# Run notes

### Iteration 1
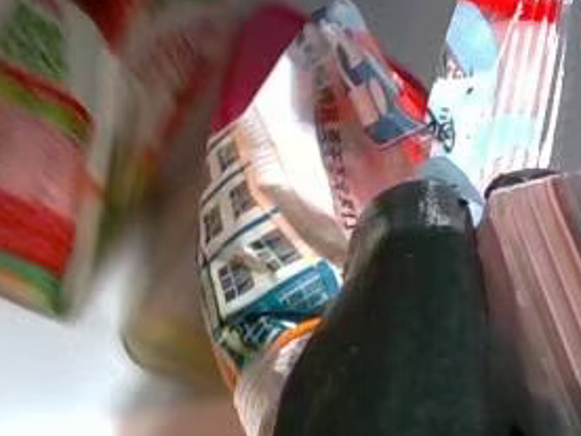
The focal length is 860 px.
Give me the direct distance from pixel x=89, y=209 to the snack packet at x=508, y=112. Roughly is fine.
105 mm
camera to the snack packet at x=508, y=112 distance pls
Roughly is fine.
114 mm
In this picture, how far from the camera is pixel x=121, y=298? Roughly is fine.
203 mm
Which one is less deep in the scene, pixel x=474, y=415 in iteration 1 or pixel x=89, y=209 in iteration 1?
pixel x=474, y=415 in iteration 1

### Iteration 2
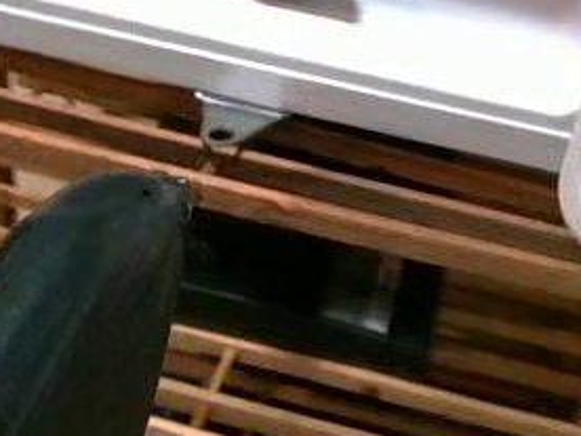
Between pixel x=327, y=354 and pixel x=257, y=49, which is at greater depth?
pixel x=327, y=354
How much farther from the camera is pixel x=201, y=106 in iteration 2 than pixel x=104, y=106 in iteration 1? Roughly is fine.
291 mm
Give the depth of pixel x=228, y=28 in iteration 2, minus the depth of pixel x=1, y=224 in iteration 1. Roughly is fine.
259 mm
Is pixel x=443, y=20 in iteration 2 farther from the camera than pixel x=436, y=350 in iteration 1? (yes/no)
yes
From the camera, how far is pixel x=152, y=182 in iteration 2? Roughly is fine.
94 mm
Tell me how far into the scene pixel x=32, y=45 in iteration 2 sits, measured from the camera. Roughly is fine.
468 mm
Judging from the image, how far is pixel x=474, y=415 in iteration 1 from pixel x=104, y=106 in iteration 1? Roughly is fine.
133 mm
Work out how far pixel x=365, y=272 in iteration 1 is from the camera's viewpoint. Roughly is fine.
73 mm
